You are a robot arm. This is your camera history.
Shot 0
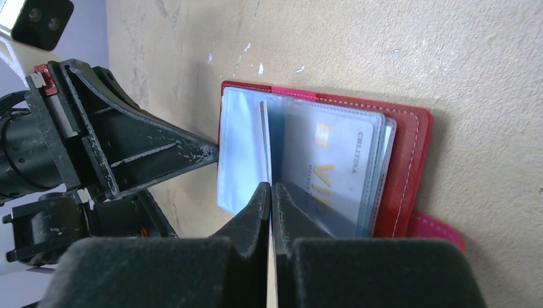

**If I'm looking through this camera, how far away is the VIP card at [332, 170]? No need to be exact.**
0.13 m

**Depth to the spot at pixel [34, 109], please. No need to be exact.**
0.18 m

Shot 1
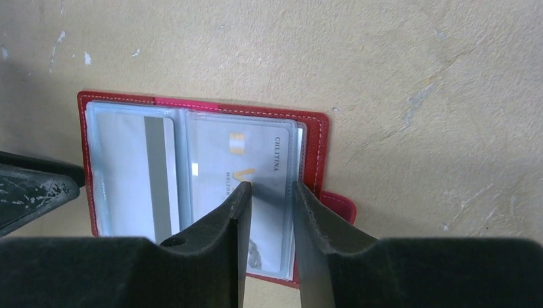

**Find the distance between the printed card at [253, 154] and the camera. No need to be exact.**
0.15 m

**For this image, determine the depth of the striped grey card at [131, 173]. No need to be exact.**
0.18 m

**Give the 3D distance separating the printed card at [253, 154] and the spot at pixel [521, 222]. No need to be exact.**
0.13 m

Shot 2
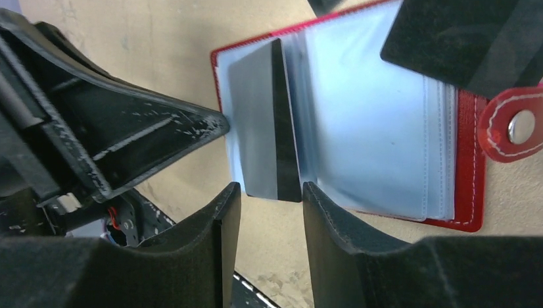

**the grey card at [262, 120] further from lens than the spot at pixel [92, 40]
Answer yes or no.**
no

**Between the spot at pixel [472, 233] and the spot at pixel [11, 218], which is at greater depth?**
the spot at pixel [11, 218]

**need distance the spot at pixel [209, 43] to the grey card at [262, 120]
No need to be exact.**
0.08 m

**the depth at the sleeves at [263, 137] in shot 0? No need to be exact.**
0.17 m

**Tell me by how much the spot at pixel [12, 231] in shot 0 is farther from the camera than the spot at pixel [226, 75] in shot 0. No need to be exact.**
0.11 m

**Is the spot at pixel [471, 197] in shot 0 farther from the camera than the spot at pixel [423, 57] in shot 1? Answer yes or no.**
no

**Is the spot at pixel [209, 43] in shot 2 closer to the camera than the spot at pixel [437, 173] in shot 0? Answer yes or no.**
no

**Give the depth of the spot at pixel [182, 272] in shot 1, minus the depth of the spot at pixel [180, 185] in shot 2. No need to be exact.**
-0.24 m

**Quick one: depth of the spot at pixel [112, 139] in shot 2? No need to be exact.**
0.16 m

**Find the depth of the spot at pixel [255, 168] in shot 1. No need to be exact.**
0.16 m

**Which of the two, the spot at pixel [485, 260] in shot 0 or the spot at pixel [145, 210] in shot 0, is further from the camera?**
the spot at pixel [145, 210] in shot 0

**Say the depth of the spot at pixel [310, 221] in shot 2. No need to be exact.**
0.11 m

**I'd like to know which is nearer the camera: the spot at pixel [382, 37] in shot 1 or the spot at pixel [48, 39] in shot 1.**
the spot at pixel [382, 37] in shot 1

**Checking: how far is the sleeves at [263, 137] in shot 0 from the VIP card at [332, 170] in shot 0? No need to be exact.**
0.05 m

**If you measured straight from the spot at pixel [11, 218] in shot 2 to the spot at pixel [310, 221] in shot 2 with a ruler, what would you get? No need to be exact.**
0.36 m

